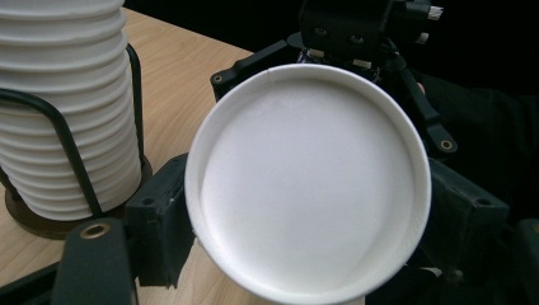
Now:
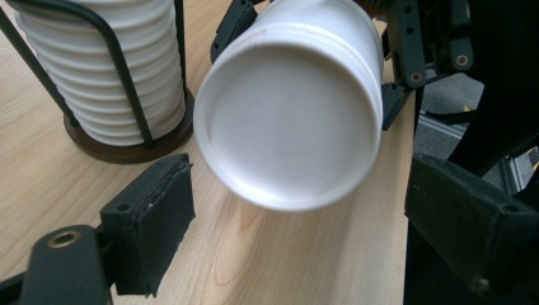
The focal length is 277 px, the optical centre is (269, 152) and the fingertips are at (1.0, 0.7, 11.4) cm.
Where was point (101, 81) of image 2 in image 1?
[47, 160]
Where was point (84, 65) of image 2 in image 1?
[30, 145]
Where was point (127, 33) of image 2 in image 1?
[77, 116]
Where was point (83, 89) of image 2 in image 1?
[28, 167]
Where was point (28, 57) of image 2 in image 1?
out of view
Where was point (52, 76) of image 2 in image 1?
out of view
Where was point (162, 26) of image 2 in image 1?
[115, 107]
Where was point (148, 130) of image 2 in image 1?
[97, 203]
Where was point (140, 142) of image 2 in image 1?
[88, 216]
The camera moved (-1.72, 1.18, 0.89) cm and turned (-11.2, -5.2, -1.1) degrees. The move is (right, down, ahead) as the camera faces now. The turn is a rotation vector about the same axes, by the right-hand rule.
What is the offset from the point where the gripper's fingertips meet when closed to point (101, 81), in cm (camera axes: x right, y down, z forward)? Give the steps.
In image 1: (47, 160)
Lens distortion: small
Corrected for the turn = (47, 160) rotated by (11.2, 5.2, 1.1) degrees = (83, 103)
Shift in y = 103 - 81 = 22 px
Pixels from centre = 103 - 152 = -49 px
Depth = (focal length · move down - pixels from centre · move ahead) / shift = (277 · 1.18 - (-49) · 0.89) / 22 = (326.86 - (-43.61)) / 22 = 370.47 / 22 = 16.8 cm
Right of the camera ≈ -10.3 cm
Down from the camera ≈ -4.4 cm
Offset = (right, down, depth) - fingertips = (-10.3, -4.4, 16.8) - (1.0, 0.7, 11.4) = (-11.3, -5.1, 5.4) cm
Between the fingers? no
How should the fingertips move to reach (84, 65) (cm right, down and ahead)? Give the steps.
In image 1: (30, 145)
Lens distortion: small
Corrected for the turn = (30, 145) rotated by (11.2, 5.2, 1.1) degrees = (66, 88)
Shift in y = 88 - 65 = 23 px
Pixels from centre = 88 - 152 = -64 px
Depth = (focal length · move down - pixels from centre · move ahead) / shift = (277 · 1.18 - (-64) · 0.89) / 23 = (326.86 - (-56.96)) / 23 = 383.82 / 23 = 16.7 cm
Right of the camera ≈ -11.3 cm
Down from the camera ≈ -5.3 cm
Offset = (right, down, depth) - fingertips = (-11.3, -5.3, 16.7) - (1.0, 0.7, 11.4) = (-12.3, -6.0, 5.3) cm
Between the fingers? no
